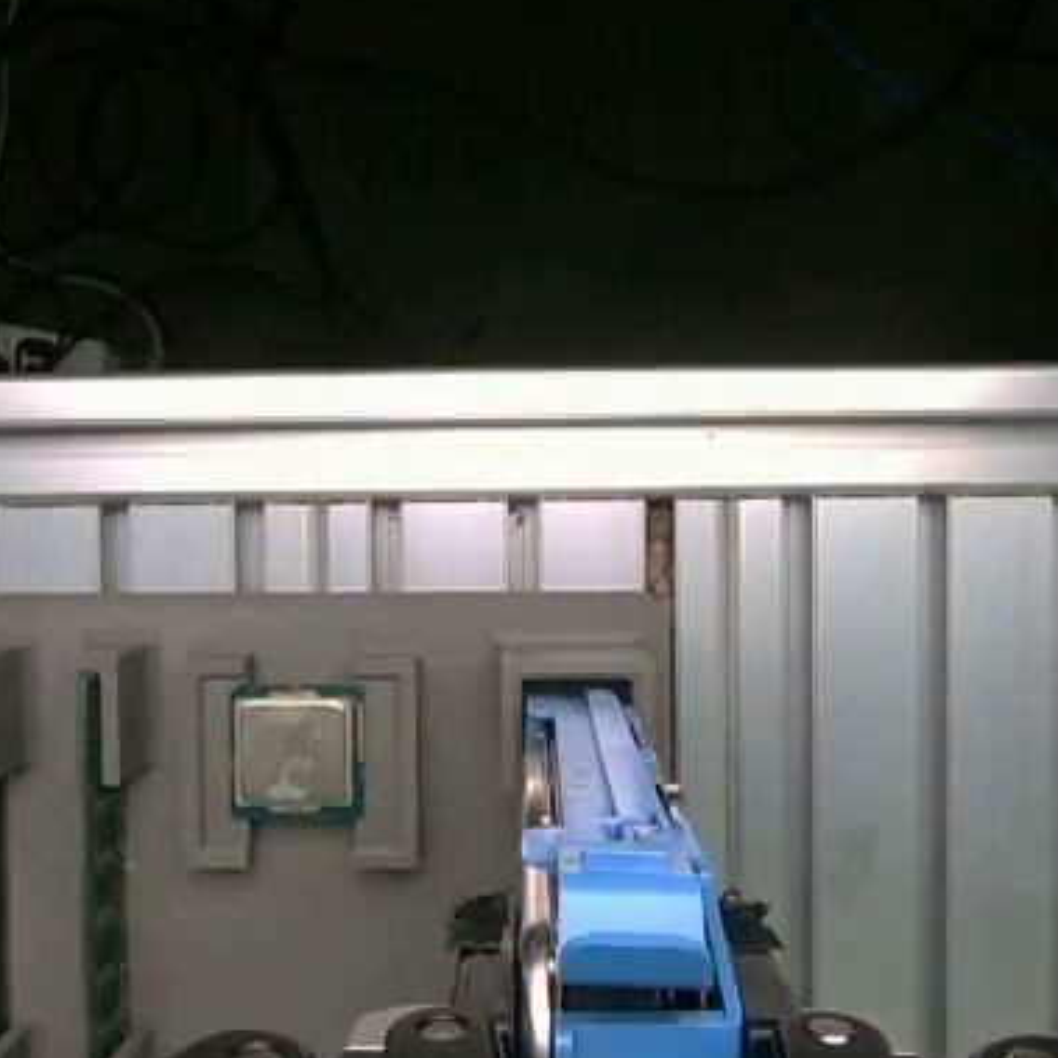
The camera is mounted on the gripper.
Query: What is the distance between the camera and the processor chip? Say it as you would aloud.
Result: thirty centimetres
Query: How wide is the processor chip, for grasping purposes? Say it as you would aloud.
Result: three centimetres
